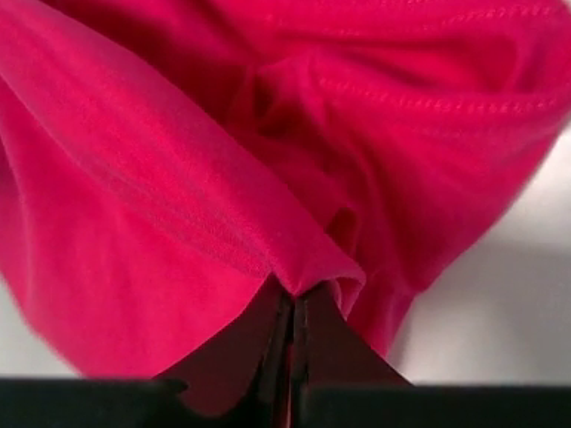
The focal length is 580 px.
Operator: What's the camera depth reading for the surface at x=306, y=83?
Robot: about 19.2 centimetres
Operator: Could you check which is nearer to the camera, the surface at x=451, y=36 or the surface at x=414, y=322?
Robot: the surface at x=451, y=36
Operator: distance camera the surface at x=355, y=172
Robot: about 18.8 centimetres
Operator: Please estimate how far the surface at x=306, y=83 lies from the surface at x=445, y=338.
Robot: about 10.1 centimetres
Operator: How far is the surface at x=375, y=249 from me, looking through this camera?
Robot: about 18.9 centimetres
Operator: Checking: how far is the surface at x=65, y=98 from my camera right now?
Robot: about 18.9 centimetres
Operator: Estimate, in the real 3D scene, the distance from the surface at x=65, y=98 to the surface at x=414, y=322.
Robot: about 14.0 centimetres
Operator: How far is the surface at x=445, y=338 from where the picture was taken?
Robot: about 20.2 centimetres
